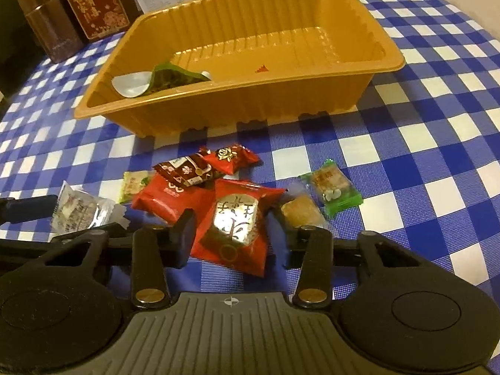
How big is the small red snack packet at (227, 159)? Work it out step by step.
True size ~ 3.7 cm
Opposite edges: (209, 163), (256, 154)
Size in the image = sqrt((256 - 209)**2 + (163 - 154)**2) = 48 px
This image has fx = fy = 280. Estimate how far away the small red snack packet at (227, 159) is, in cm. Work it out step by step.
Distance from the camera = focal length * true size / size in the image = 280 * 3.7 / 48 = 21.6 cm
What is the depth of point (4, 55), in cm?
65.7
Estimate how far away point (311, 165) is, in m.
0.201
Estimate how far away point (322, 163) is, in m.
0.199
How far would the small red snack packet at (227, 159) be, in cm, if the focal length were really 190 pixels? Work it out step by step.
Distance from the camera = focal length * true size / size in the image = 190 * 3.7 / 48 = 14.6 cm
